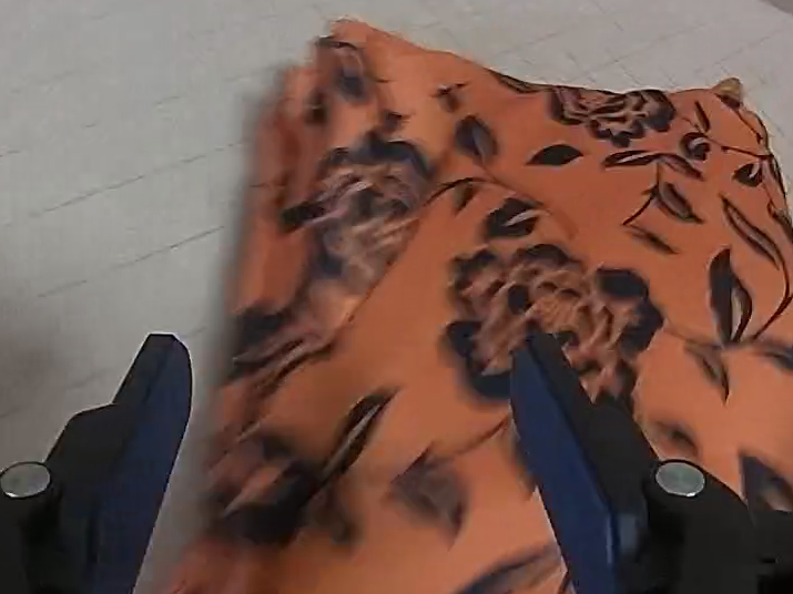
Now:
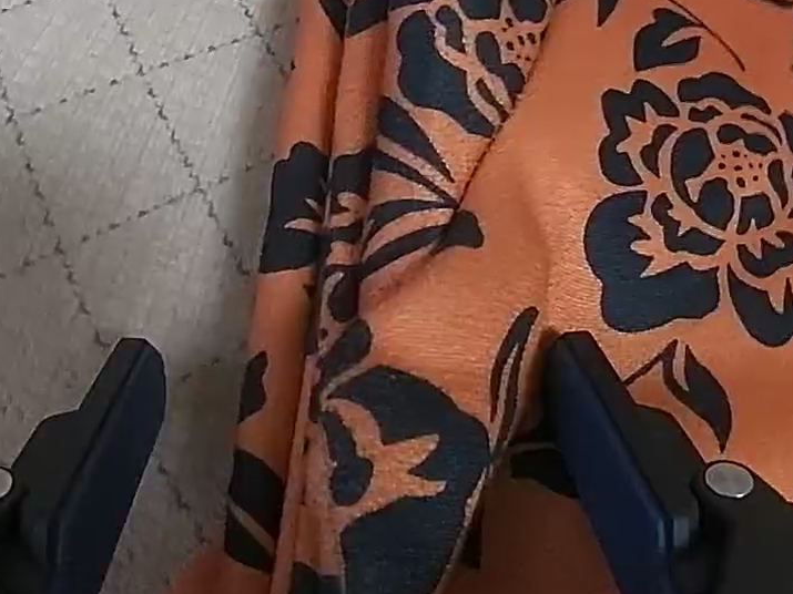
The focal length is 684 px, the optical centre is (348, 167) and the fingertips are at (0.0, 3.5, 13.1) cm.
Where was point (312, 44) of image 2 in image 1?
[256, 244]
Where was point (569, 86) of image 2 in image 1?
[423, 259]
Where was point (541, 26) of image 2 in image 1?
[406, 223]
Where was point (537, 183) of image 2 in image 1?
[387, 326]
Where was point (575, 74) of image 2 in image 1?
[429, 251]
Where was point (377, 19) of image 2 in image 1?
[295, 227]
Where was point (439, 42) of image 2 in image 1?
[333, 243]
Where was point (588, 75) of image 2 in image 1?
[440, 250]
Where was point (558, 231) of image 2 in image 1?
[404, 347]
